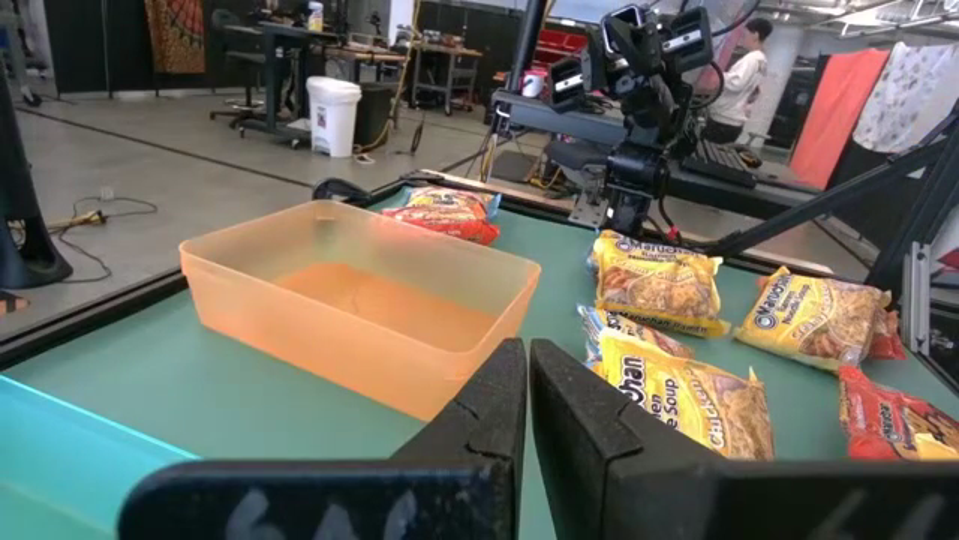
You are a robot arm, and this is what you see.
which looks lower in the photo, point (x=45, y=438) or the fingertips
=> point (x=45, y=438)
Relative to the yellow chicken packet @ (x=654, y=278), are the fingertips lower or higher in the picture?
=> lower
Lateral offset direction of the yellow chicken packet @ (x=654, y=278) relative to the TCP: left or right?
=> right
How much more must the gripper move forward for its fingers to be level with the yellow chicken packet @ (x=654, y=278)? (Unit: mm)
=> 395 millimetres
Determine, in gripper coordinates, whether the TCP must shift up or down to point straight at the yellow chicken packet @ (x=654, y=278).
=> down
